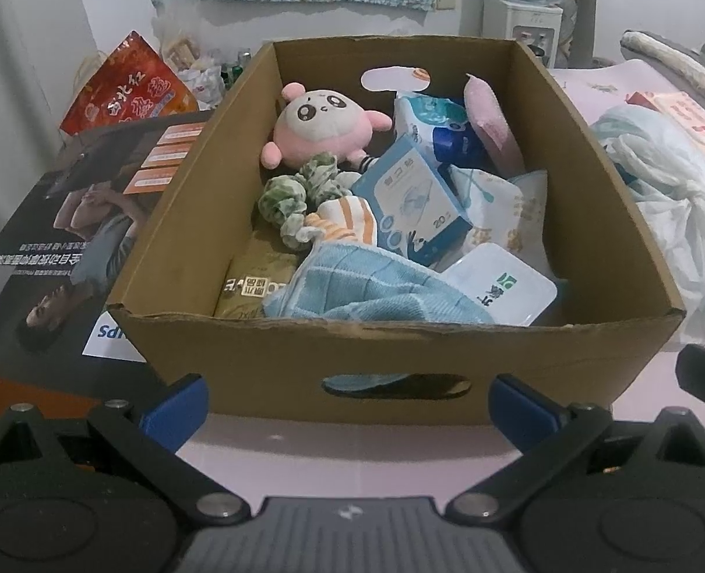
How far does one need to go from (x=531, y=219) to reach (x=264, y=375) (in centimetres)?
22.7

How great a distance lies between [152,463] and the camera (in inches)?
2.67

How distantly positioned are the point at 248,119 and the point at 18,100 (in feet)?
4.305

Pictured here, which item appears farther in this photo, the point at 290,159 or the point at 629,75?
the point at 629,75

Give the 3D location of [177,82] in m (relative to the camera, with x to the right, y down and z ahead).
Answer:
(-0.616, -0.718, 1.324)

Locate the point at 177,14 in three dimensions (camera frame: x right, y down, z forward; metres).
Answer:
(-0.742, -1.152, 1.474)

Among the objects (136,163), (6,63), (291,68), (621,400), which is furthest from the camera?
(6,63)

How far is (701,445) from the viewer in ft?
0.213

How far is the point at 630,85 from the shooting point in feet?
1.890

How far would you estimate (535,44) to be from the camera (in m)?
1.471

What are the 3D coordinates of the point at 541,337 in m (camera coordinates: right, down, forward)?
(0.084, 0.023, 0.179)

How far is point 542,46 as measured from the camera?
1.477 meters

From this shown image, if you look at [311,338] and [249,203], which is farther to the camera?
[249,203]

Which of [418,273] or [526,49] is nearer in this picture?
[418,273]

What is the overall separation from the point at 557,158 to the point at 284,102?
1.025 feet

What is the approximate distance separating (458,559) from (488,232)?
0.955 feet

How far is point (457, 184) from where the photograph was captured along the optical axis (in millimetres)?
345

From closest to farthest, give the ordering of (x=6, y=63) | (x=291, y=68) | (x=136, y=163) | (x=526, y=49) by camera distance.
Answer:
(x=526, y=49), (x=291, y=68), (x=136, y=163), (x=6, y=63)

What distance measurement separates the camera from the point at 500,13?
1.442 meters

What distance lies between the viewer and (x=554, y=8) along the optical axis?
135.3cm

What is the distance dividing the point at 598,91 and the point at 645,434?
2.285ft

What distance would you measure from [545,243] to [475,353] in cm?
18.5

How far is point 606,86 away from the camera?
22.94 inches
